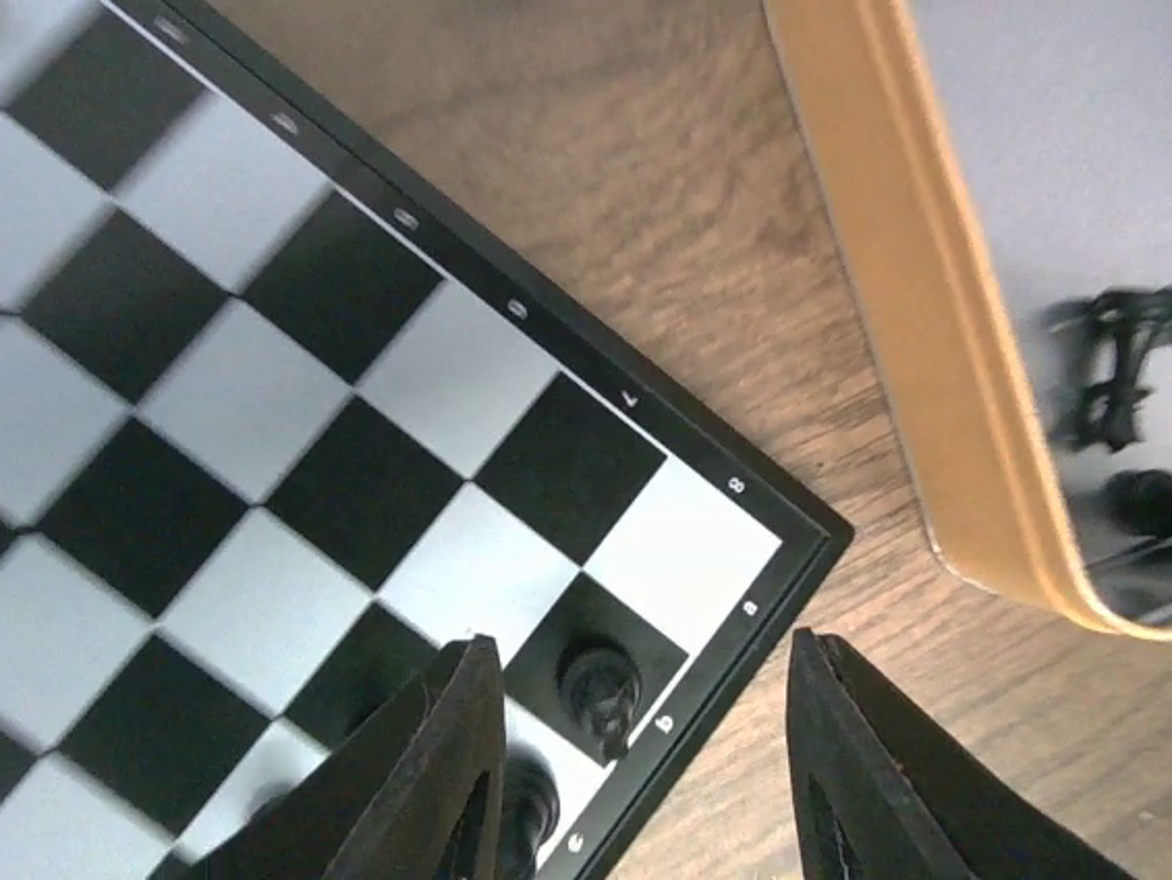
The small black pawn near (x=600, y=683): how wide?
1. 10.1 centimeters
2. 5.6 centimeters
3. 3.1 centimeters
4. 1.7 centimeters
4
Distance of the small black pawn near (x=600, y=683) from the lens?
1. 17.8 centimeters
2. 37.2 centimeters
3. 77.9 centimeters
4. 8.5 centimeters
1
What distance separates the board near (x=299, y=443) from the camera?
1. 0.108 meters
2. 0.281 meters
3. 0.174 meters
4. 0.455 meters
3
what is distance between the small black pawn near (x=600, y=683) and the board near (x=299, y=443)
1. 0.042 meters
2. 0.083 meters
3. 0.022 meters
2
